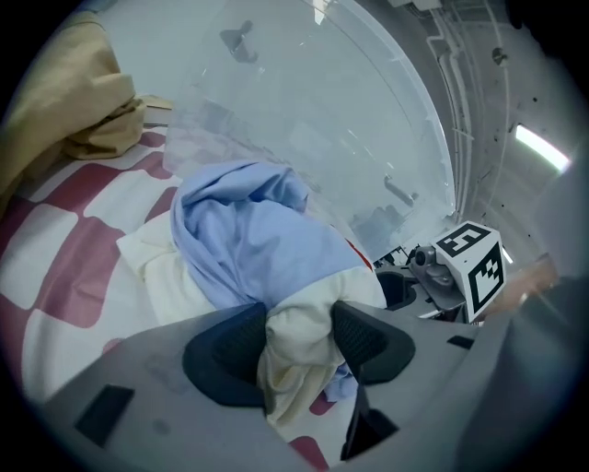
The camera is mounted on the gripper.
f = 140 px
- Estimate the camera's range to point (396, 277).
- 6.1 inches
- At what distance from the camera does point (363, 155) appear?
- 20.5 inches
- If I'm looking through this camera, how far away is point (335, 170)?
- 21.7 inches
- Can you tell me whether point (374, 181) or point (423, 250) is closer to the camera?
- point (423, 250)
- What's the camera's distance to point (386, 289)?
- 6.4 inches
- what is distance of point (310, 143) to the camera
- 18.5 inches
- How far off is point (386, 289) from point (310, 143)?
- 20.8 inches
